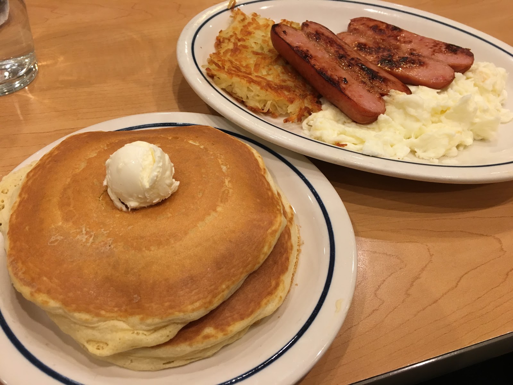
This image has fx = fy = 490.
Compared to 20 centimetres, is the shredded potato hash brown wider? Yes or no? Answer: no
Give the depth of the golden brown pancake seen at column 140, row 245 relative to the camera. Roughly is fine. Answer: about 24 centimetres
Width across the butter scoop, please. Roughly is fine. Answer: about 4 centimetres
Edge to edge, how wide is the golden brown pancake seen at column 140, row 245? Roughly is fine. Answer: about 14 centimetres
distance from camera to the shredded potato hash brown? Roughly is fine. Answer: about 37 centimetres
